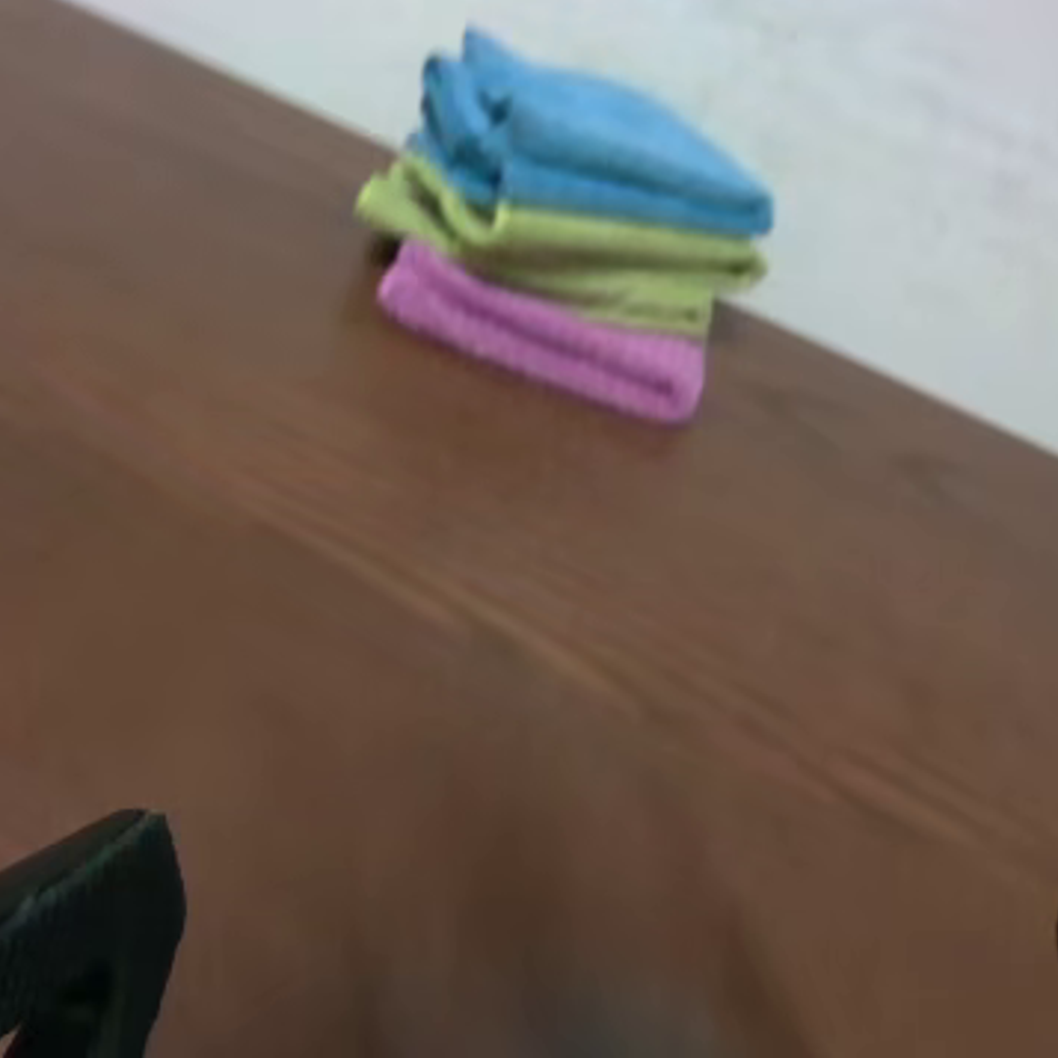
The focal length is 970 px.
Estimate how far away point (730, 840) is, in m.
0.282
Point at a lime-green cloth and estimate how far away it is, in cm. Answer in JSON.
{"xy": [638, 274], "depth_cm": 46.1}
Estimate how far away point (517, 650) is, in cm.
31.1
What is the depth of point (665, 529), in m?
0.392
